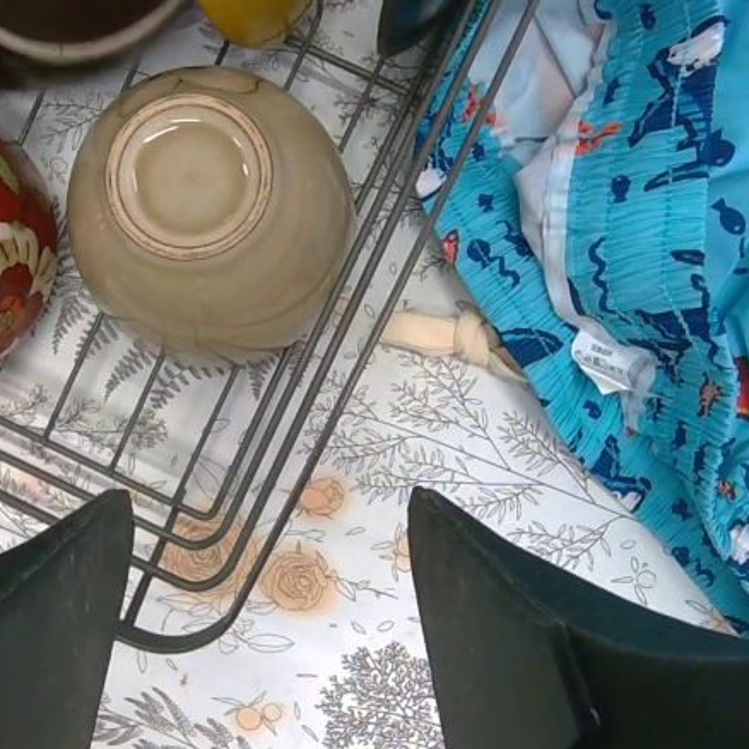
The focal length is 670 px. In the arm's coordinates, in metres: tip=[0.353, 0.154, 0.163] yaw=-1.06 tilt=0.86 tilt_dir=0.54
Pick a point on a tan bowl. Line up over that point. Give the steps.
Tan bowl: at (212, 212)
Going straight down, the gripper lands at: (284, 461)
Error right in the picture ≈ -0.021 m
Error up in the picture ≈ 0.083 m
Picture right, in the arm's axes = (cos(yaw), sin(yaw)) = (cos(-1.06), sin(-1.06)) = (0.489, -0.872)
Picture up, in the arm's axes = (-sin(yaw), cos(yaw)) = (0.872, 0.489)
Move = error right × picture right + error up × picture up = -0.021 × (0.489, -0.872) + 0.083 × (0.872, 0.489) = (0.062, 0.059) m
Target = tip + move = (0.353, 0.154) + (0.062, 0.059) = (0.415, 0.213) m
Distance to move = √(0.062² + 0.059²) = 0.086 m
Lined up before the move (within 0.02 m)? 0.086 ≥ 0.02, so no
